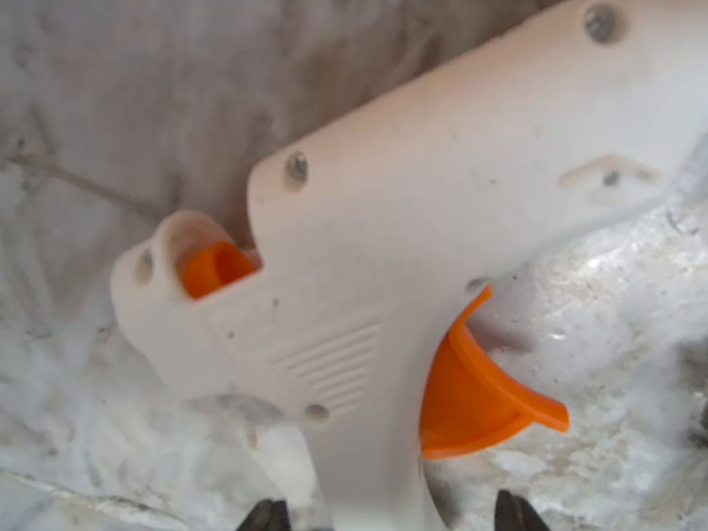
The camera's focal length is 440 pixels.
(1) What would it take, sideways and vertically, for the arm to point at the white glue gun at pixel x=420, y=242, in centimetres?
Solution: Move 0.4 centimetres right and 6.2 centimetres up.
